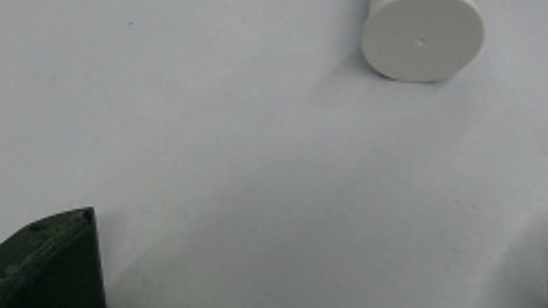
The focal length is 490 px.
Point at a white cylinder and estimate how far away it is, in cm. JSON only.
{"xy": [423, 34], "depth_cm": 11.0}
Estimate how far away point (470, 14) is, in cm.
10.4
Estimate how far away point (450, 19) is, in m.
0.106
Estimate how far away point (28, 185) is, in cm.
11.3
